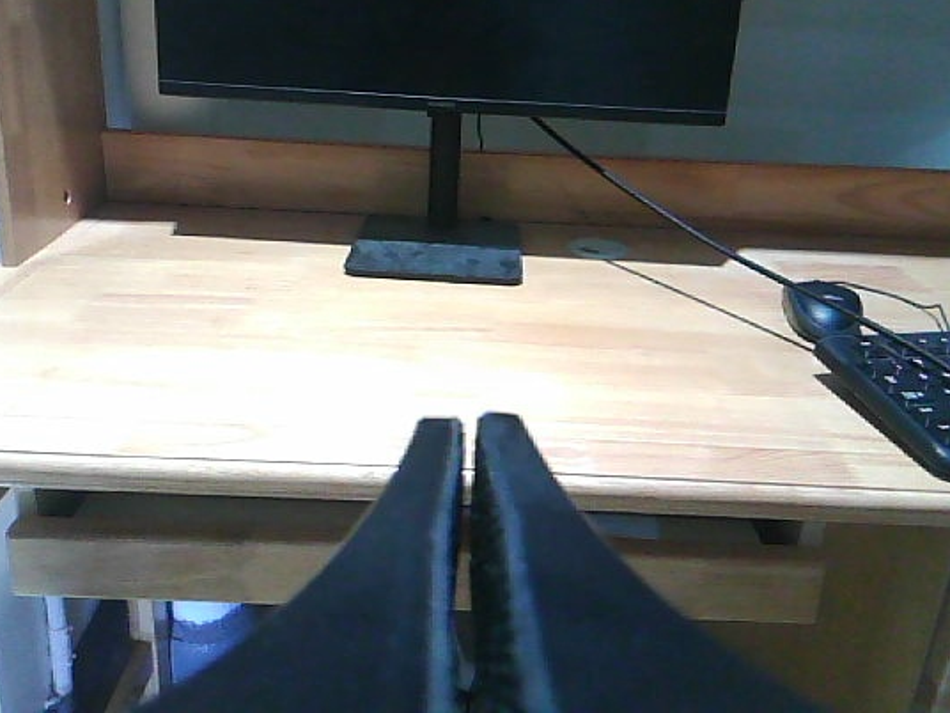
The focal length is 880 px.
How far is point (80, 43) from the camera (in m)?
0.891
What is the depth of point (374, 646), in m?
0.066
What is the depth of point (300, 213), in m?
0.976
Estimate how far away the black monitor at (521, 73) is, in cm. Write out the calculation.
Physical size: about 52.5 cm
Edge pixels: (156, 73), (731, 73)
Size in pixels = 731 - 156 = 575 px
Distance from the camera = focal length * physical size / size in pixels = 880 * 52.5 / 575 = 80.3 cm
